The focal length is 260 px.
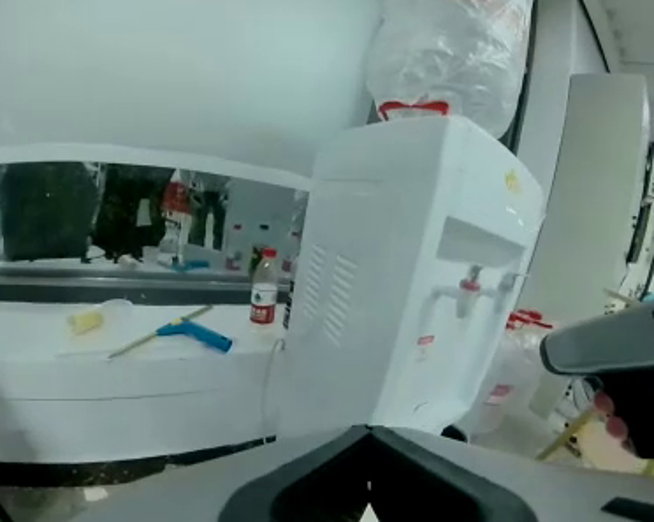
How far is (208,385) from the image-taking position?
54.0cm

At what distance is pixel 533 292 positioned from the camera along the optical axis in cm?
110.2

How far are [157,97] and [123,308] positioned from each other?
585mm

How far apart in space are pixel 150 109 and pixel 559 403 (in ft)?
6.698

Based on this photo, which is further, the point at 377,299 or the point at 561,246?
the point at 561,246

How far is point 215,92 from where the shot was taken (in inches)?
28.38

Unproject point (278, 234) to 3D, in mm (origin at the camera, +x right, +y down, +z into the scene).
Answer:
(-215, -119, 1190)

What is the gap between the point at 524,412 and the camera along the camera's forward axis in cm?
98.4

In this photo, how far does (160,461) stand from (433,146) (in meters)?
0.840

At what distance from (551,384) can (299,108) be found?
5.336 feet

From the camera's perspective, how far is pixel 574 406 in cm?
84.6

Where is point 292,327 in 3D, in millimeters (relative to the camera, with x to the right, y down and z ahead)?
(-67, 126, 493)

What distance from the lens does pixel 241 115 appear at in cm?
77.5

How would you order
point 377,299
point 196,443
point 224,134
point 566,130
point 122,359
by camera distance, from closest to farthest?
point 377,299, point 122,359, point 196,443, point 224,134, point 566,130

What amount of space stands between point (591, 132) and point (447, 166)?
1.451 m

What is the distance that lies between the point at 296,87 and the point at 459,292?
2.772 ft

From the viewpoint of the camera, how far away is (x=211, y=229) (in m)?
1.095

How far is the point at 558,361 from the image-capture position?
99mm

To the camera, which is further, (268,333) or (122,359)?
(268,333)

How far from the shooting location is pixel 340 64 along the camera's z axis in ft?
2.762

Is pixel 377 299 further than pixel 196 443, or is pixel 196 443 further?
pixel 196 443

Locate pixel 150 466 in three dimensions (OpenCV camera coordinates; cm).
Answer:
(-46.0, 48.7, 49.0)

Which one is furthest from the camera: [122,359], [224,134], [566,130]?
[566,130]
